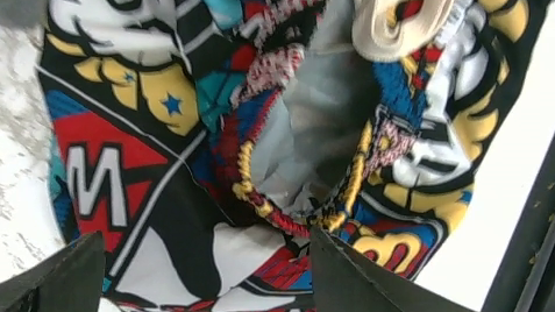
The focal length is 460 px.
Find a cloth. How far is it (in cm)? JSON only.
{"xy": [242, 100], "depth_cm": 19.7}
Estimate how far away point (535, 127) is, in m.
0.244
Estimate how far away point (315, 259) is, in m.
0.143
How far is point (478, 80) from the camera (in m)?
0.227
